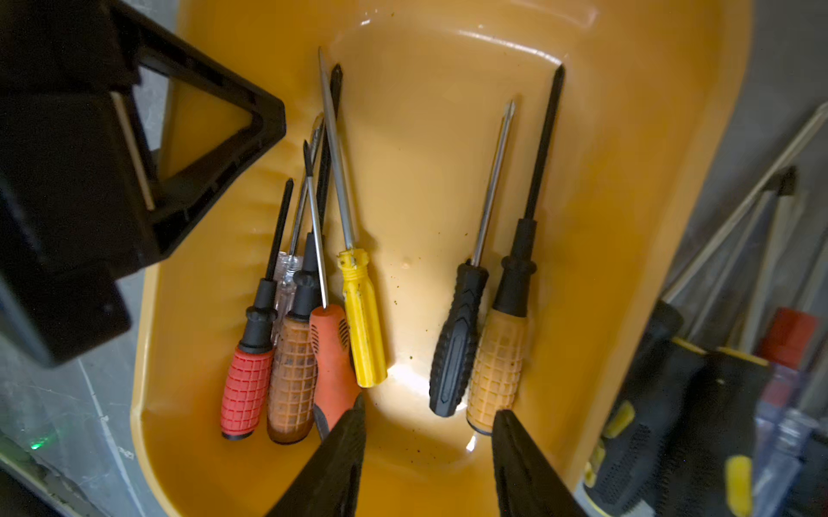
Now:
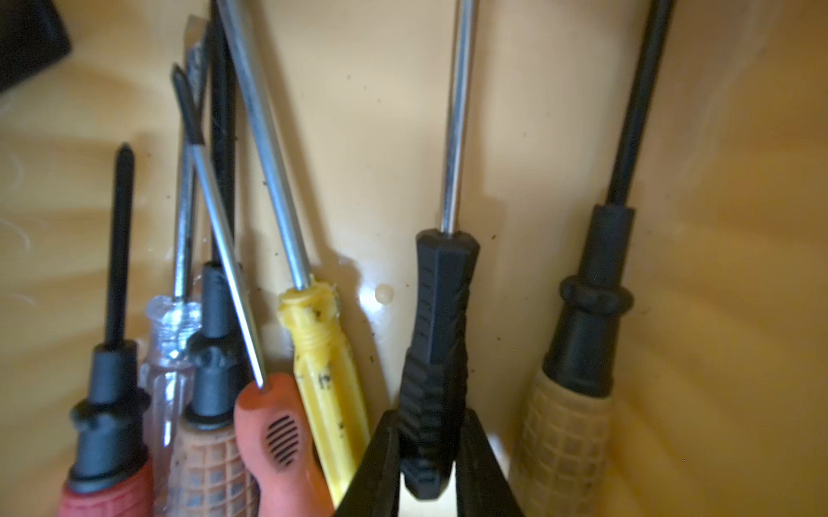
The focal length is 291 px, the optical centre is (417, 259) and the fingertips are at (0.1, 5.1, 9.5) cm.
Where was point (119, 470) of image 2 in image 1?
[261, 346]
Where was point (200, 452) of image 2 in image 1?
[295, 333]
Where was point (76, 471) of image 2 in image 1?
[243, 341]
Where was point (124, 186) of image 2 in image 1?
[287, 195]
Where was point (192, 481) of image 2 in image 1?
[289, 349]
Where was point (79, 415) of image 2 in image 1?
[248, 311]
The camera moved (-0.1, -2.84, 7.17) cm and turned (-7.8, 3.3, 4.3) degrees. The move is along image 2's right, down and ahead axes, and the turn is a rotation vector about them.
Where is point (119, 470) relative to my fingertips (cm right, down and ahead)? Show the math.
Match in image 1: (261, 346)
Lens distortion: small
Corrected for the turn = (261, 346) rotated by (7.8, -3.3, -4.3) degrees = (250, 318)
Disparity in y = 318 - 470 = -152 px
Pixels from centre = 318 - 259 = 59 px
Depth = (focal length * move down - pixels from centre * move ahead) / disparity = (291 * (-2.84) - 59 * 7.17) / (-152) = (-826.44 - 423.03) / (-152) = -1249.47 / (-152) = 8.2 cm
Right of the camera ≈ -8.5 cm
Down from the camera ≈ 5.6 cm
From the fingertips = (right, down, depth) - fingertips = (-8.5, 5.6, 8.2) - (0.1, 5.1, 9.5) = (-8.6, 0.5, -1.3) cm
Between the fingers? no
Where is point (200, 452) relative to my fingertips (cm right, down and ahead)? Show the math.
Match in image 1: (295, 333)
Lens distortion: small
Corrected for the turn = (295, 333) rotated by (7.8, -3.3, -4.3) degrees = (283, 303)
Disparity in y = 303 - 452 = -149 px
Pixels from centre = 303 - 259 = 44 px
Depth = (focal length * move down - pixels from centre * move ahead) / disparity = (291 * (-2.84) - 44 * 7.17) / (-149) = (-826.44 - 315.48) / (-149) = -1141.92 / (-149) = 7.7 cm
Right of the camera ≈ -5.7 cm
Down from the camera ≈ 4.8 cm
From the fingertips = (right, down, depth) - fingertips = (-5.7, 4.8, 7.7) - (0.1, 5.1, 9.5) = (-5.8, -0.3, -1.8) cm
Between the fingers? no
